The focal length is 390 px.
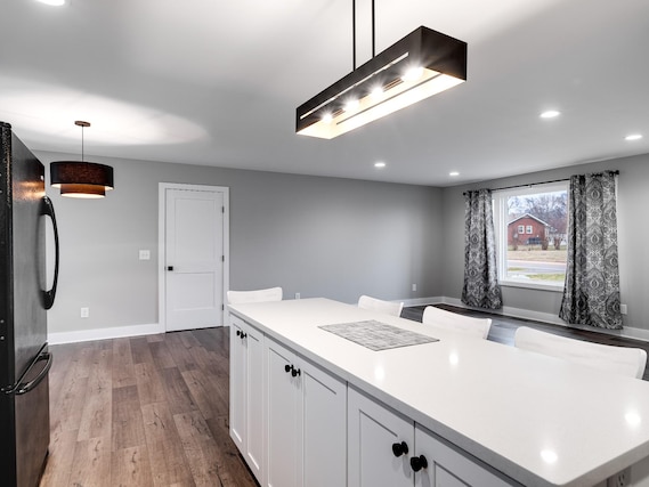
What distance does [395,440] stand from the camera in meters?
1.07

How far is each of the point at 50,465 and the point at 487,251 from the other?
6426mm

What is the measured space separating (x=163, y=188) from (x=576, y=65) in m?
4.90

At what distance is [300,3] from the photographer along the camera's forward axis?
1860 mm

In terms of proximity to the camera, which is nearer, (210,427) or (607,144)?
(210,427)

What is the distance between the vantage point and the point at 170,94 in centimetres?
299

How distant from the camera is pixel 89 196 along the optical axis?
3.70 meters

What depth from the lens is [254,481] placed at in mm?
2149

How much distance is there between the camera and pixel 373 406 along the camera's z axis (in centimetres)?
117

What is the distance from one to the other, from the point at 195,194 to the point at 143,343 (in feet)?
6.99

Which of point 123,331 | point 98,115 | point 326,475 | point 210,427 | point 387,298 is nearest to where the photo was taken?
point 326,475

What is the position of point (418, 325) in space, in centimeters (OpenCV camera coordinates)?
(49, 43, 203)

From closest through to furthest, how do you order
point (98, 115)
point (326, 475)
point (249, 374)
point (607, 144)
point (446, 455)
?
point (446, 455) < point (326, 475) < point (249, 374) < point (98, 115) < point (607, 144)

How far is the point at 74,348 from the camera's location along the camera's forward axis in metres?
4.78

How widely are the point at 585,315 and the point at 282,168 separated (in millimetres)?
4853

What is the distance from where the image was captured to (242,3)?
1.87 m

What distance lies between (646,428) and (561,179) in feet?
19.0

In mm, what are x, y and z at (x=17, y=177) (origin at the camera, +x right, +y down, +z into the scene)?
(-1288, -278, 1691)

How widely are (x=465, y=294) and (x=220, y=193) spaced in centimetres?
469

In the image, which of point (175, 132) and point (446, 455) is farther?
point (175, 132)

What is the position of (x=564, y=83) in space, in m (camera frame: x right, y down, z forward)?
(1.68, -1.12, 2.71)

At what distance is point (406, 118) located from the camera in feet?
11.5

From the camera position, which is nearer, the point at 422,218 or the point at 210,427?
the point at 210,427
